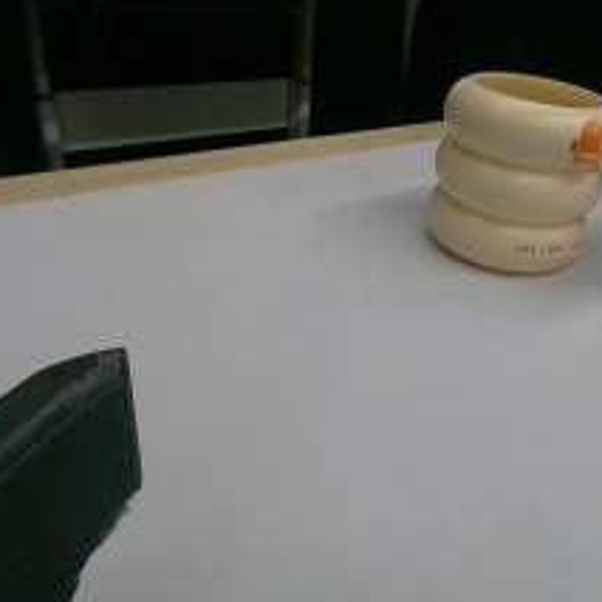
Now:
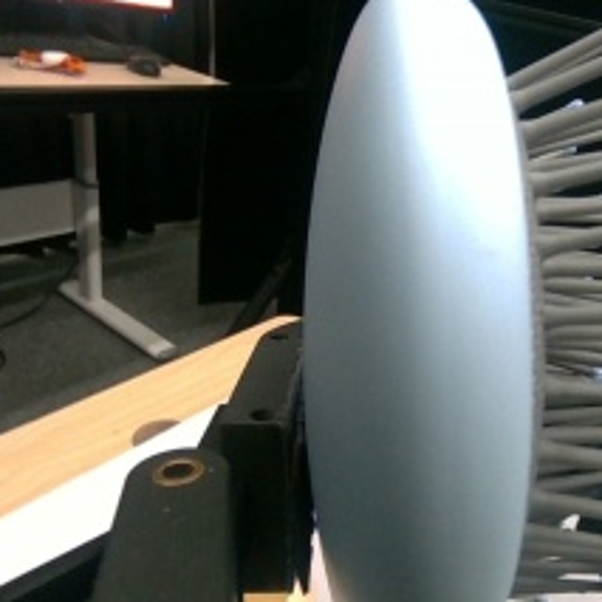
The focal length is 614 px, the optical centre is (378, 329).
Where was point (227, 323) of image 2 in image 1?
hidden
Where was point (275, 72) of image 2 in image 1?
out of view
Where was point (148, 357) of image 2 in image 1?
hidden
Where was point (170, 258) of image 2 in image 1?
hidden
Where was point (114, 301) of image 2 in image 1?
hidden
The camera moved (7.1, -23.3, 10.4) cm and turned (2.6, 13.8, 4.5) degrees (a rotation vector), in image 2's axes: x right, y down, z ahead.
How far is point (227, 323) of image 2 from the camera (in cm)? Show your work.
Match in image 1: hidden, so can't triangulate
Depth by eye ≈ 190.5 cm
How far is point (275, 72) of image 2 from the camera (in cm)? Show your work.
Match in image 1: out of view, so can't triangulate
Depth by eye ≈ 150.3 cm
